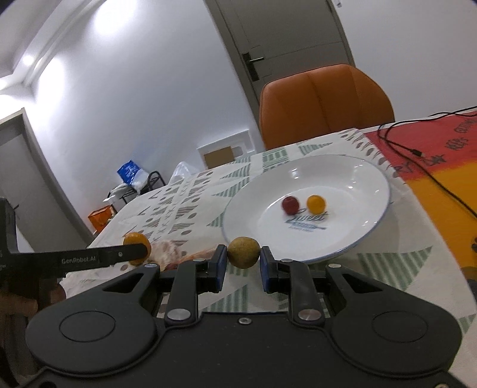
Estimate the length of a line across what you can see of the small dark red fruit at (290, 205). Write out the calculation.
True size: about 2.6 cm
Edge pixels: (284, 197), (296, 213)
Apparent size = sqrt((296 - 284)^2 + (213 - 197)^2) = 20 px
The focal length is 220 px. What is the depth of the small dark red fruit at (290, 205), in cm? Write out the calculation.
Depth = focal length * true size / apparent size = 220 * 2.6 / 20 = 28.6 cm
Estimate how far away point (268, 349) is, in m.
0.044
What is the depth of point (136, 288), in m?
0.068
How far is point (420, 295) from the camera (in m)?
0.127
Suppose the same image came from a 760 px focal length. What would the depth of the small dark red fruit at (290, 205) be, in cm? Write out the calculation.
Depth = focal length * true size / apparent size = 760 * 2.6 / 20 = 98.8 cm
